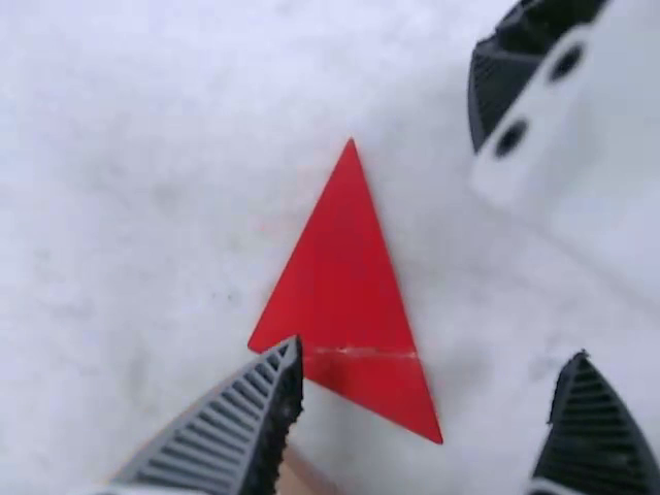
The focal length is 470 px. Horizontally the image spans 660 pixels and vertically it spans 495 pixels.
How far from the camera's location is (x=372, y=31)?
0.116m

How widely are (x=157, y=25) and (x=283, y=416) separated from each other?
100 millimetres

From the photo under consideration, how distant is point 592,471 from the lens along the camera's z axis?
86 mm

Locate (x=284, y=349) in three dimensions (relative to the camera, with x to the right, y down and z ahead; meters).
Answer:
(-0.009, 0.027, 0.119)

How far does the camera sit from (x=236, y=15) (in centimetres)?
11.6

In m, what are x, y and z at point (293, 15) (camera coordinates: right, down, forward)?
(-0.006, -0.055, 0.116)

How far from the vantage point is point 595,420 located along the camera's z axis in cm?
9.4

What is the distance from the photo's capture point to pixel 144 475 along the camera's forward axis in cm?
8.5

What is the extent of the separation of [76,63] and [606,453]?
14.9 cm

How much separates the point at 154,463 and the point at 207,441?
0.033 ft

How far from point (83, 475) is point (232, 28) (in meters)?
0.163

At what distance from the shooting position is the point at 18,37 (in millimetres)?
121

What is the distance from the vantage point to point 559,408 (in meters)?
0.099

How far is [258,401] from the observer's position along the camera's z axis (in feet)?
0.330

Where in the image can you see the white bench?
(133, 155)
